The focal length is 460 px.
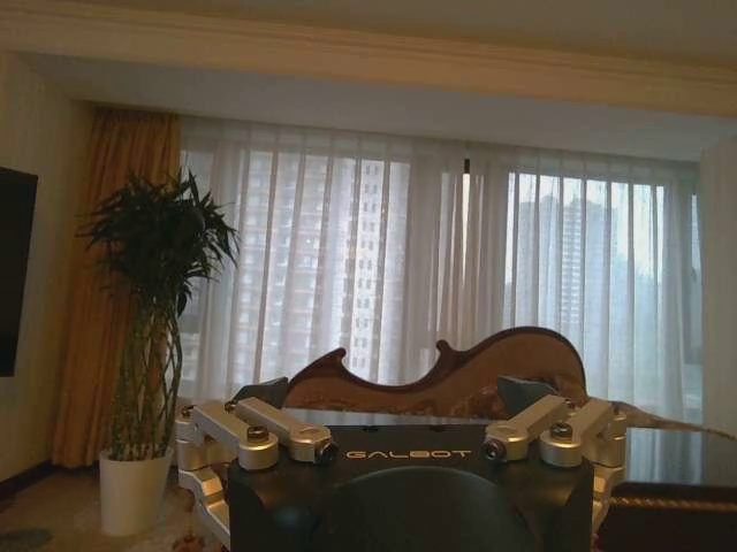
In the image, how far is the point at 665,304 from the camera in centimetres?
322.5

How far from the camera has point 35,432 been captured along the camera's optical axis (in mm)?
2611

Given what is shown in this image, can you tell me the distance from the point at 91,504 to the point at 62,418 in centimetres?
63.1

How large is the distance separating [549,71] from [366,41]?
3.101 feet

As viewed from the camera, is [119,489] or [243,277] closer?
[119,489]

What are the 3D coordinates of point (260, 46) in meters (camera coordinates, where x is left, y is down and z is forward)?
(0.538, -1.160, 2.222)

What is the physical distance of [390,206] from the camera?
3.142 metres

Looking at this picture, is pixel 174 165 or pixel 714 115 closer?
pixel 714 115

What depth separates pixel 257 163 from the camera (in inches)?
122.05

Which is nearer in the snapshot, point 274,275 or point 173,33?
point 173,33

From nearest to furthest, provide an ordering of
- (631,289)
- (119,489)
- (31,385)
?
(119,489) < (31,385) < (631,289)

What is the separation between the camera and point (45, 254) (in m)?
2.554

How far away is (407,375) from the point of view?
3.049 m

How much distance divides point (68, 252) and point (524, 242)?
2979mm

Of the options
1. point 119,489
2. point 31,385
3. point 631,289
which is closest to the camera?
point 119,489

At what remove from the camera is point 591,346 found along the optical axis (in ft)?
10.343

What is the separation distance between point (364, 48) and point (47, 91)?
1.737m

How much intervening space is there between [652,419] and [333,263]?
6.534ft

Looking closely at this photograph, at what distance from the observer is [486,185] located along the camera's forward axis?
3.232 metres

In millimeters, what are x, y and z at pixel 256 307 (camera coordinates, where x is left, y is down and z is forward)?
(759, 173, 3025)

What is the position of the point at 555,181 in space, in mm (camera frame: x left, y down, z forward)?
(-1338, -727, 3264)

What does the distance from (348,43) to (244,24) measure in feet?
1.670

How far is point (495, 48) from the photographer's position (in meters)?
2.266
